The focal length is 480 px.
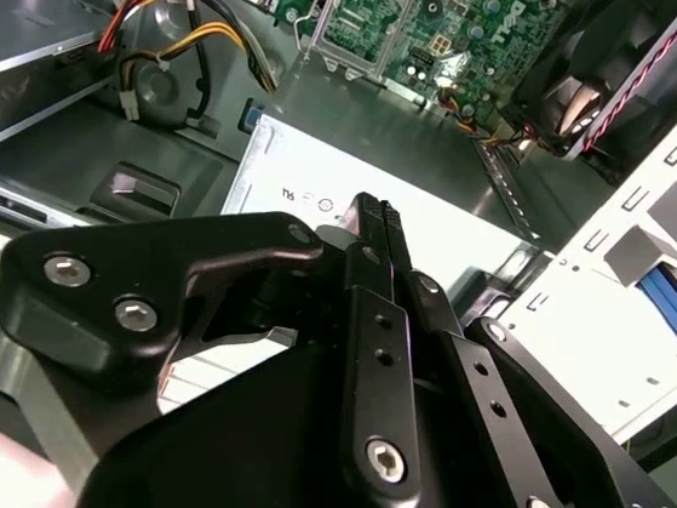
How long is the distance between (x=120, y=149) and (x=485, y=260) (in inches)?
9.22

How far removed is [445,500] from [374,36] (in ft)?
0.947

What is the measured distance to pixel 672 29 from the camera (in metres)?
0.163

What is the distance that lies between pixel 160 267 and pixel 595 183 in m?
0.202

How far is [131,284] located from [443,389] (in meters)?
0.060

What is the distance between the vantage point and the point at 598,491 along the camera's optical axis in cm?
8.2

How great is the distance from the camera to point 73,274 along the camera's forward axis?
0.238 feet

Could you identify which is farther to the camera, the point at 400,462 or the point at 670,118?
the point at 670,118

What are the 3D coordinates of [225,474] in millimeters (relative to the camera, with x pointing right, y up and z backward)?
(-14, -28, -61)

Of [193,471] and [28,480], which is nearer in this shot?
[193,471]

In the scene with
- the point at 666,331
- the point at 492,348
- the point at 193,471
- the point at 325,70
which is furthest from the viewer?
the point at 666,331

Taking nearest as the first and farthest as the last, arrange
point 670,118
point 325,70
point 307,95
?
point 670,118 < point 307,95 < point 325,70

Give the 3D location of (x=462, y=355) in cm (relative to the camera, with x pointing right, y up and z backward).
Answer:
(2.5, -2.0, -9.5)

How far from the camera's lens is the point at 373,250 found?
128mm

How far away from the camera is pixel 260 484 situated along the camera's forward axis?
6.1 cm

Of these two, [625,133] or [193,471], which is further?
[625,133]

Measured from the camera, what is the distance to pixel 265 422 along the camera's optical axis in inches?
2.78

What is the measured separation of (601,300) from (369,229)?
373 millimetres

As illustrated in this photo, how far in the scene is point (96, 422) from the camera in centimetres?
6.5

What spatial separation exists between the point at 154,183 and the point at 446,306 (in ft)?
0.500

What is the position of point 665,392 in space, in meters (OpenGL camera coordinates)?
(0.340, -0.144, -0.490)

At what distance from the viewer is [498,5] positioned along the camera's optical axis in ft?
0.930

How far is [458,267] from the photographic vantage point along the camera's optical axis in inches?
8.95
